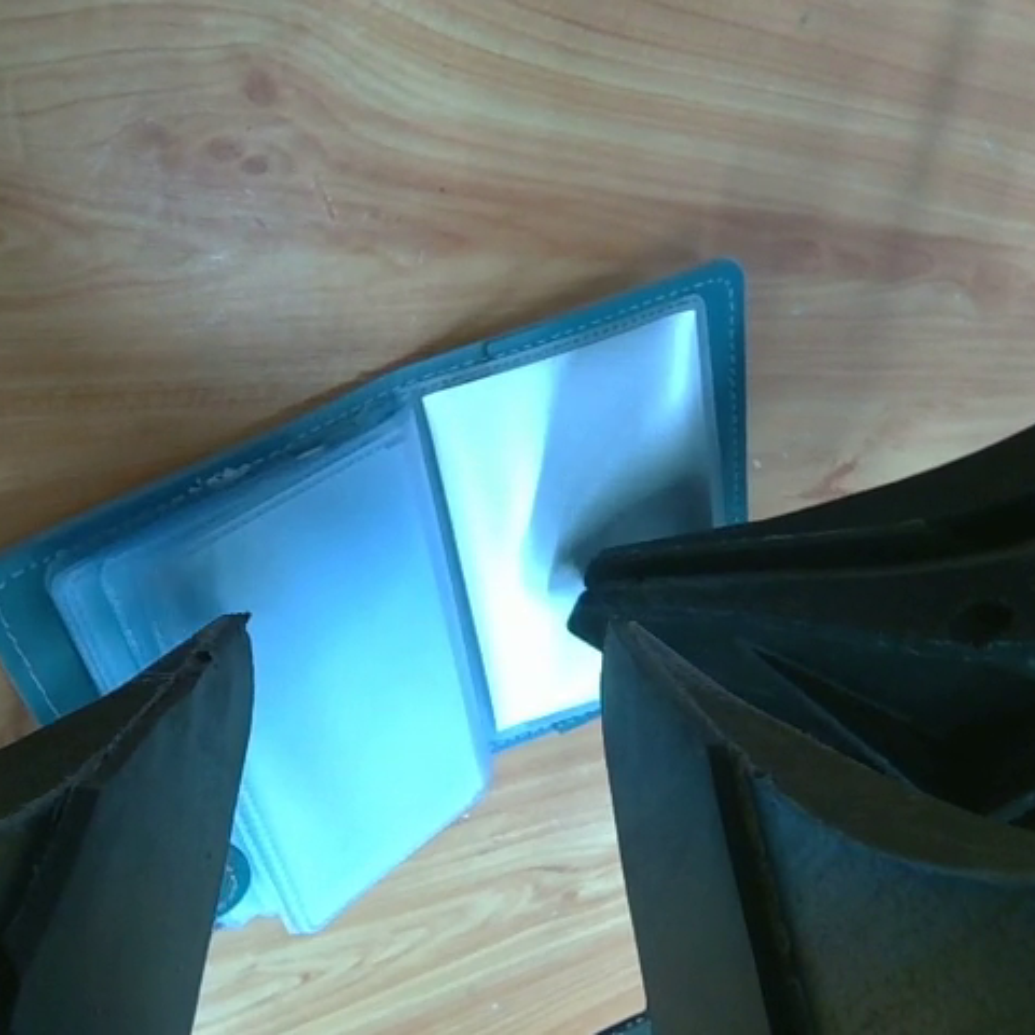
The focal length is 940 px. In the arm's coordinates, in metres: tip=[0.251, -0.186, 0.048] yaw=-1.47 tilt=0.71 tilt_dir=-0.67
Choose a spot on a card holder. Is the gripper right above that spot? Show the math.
Card holder: at (393, 527)
Where the gripper would land: (350, 573)
Gap right in the picture ~ 0.010 m
Gap up in the picture ~ 0.007 m
Picture right, in the arm's axes = (cos(yaw), sin(yaw)) = (cos(-1.47), sin(-1.47)) = (0.101, -0.995)
Picture up, in the arm's axes = (-sin(yaw), cos(yaw)) = (0.995, 0.101)
Move = gap right * picture right + gap up * picture up = 0.010 * (0.101, -0.995) + 0.007 * (0.995, 0.101) = (0.008, -0.009) m
Goal = tip + move = (0.251, -0.186) + (0.008, -0.009) = (0.259, -0.195) m
Distance to move = sqrt(0.008**2 + (-0.009)**2) = 0.012 m
Lined up (within 0.02 m)? 0.012 < 0.02, so yes
